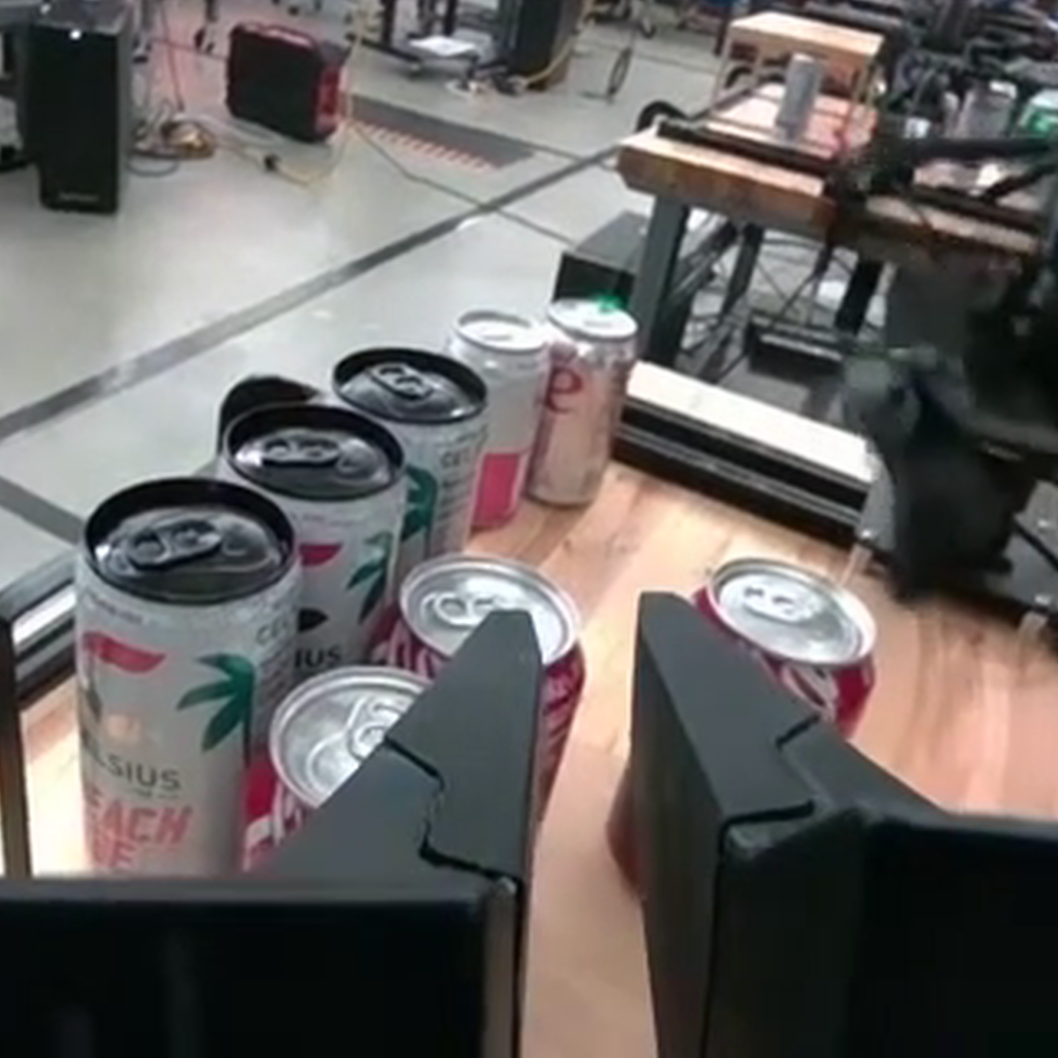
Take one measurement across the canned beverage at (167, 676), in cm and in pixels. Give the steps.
Actual span ≈ 5.1 cm
Edges: (80, 676), (287, 676)
Span in the image = 287 − 80 = 207 px
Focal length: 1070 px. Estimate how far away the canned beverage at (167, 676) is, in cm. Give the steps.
Depth = focal length × actual span / span in the image = 1070 × 5.1 / 207 = 26.4 cm
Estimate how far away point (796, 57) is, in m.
1.865
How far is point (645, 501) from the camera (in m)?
0.722
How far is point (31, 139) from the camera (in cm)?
333.8
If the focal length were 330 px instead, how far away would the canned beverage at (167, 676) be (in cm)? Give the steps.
Depth = focal length × actual span / span in the image = 330 × 5.1 / 207 = 8.1 cm
